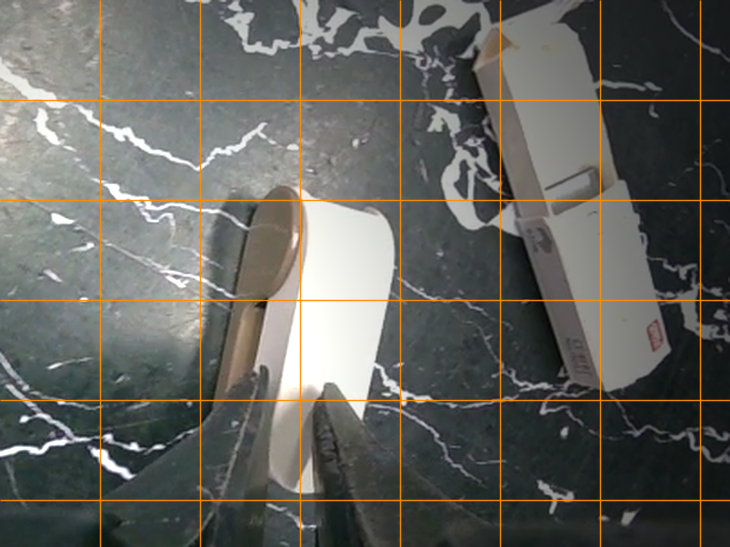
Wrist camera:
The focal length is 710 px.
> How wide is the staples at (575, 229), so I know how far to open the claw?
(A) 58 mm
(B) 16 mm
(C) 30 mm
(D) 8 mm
C
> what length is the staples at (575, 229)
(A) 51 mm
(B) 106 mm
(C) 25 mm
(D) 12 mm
B
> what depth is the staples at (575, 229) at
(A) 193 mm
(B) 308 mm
A
